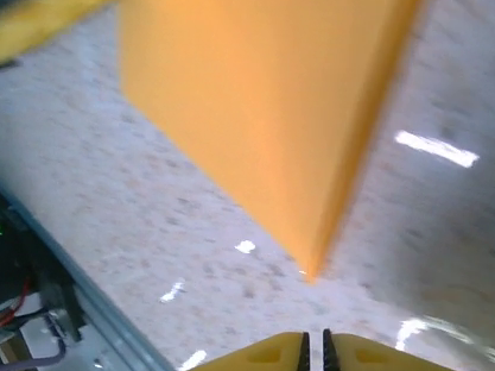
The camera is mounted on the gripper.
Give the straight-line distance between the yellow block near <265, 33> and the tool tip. approximately 68 millimeters
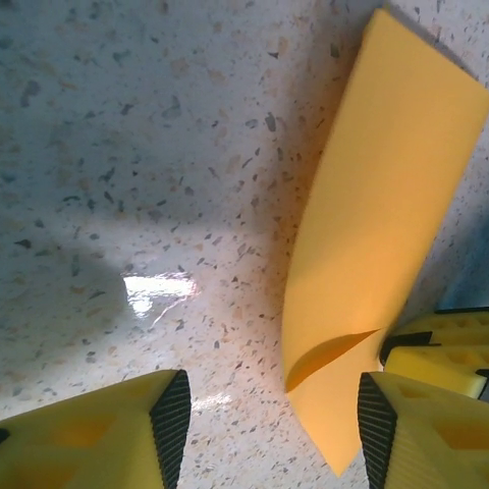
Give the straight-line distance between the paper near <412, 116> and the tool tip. approximately 96 millimeters
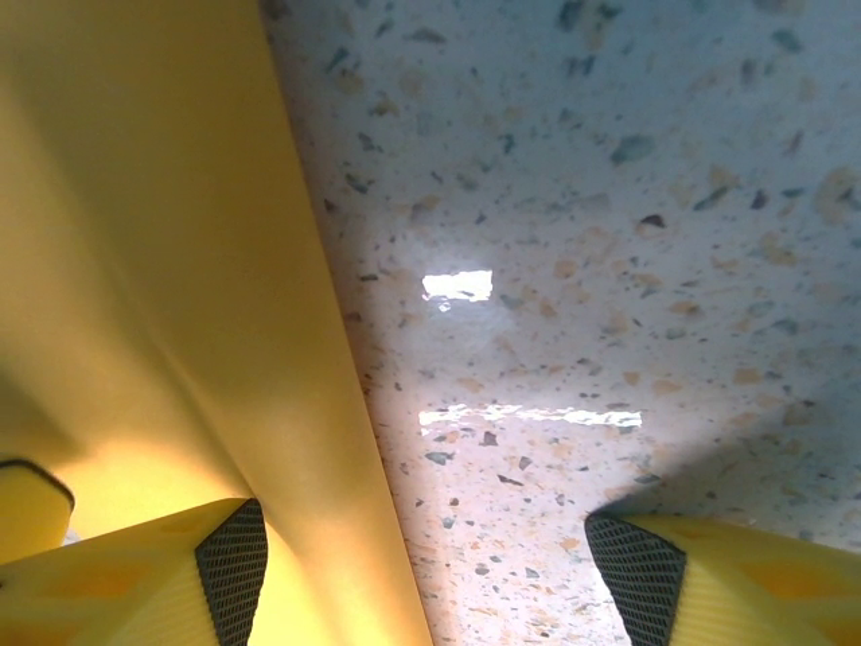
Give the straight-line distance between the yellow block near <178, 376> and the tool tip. approximately 50 millimeters
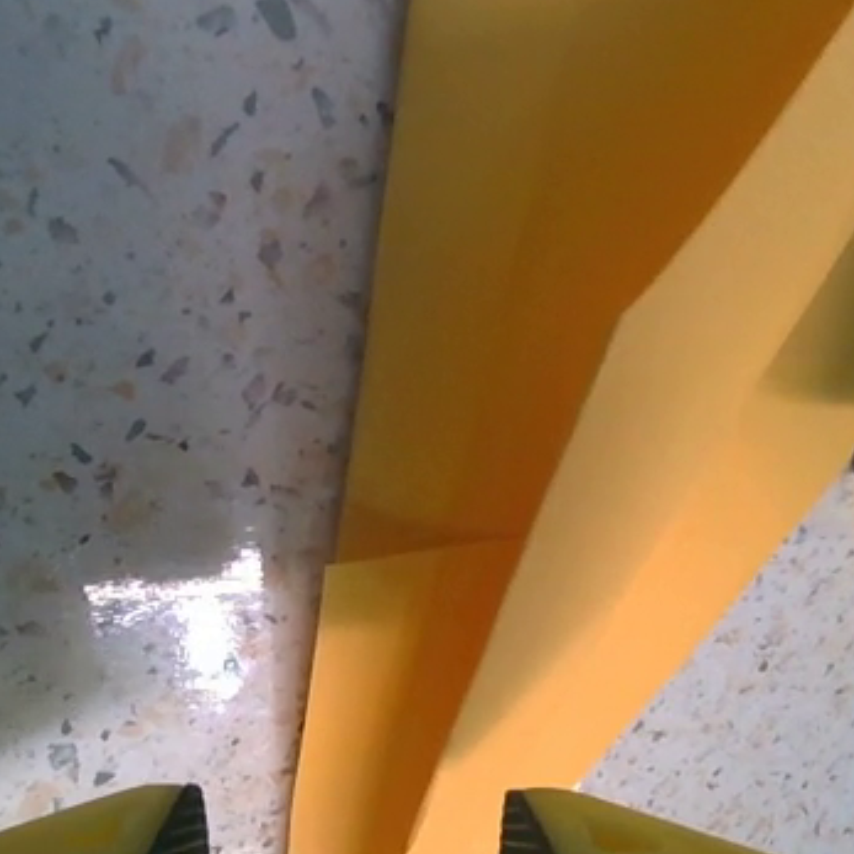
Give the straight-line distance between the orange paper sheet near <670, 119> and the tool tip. approximately 85 millimeters
